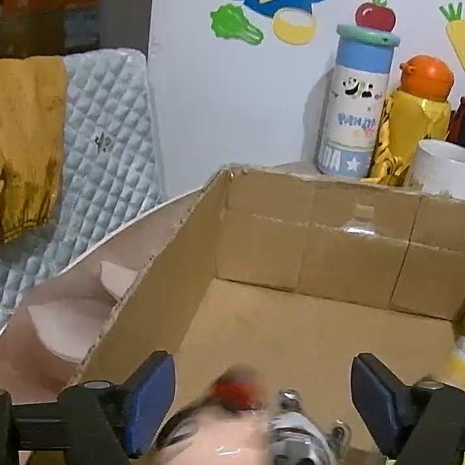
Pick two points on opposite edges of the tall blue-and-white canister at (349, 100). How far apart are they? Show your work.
Real span ≈ 7.1 cm
Opposite edges: (327, 97), (383, 106)
Apparent span = √((383 − 327)² + (106 − 97)²) = 57 px
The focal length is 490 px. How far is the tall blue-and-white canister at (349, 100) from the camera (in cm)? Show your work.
Depth = focal length × real span / apparent span = 490 × 7.1 / 57 = 61.0 cm
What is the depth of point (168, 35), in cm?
70.3
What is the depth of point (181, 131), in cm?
77.2
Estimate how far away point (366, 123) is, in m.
0.577
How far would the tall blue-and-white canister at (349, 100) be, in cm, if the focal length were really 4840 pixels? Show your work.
Depth = focal length × real span / apparent span = 4840 × 7.1 / 57 = 602.9 cm
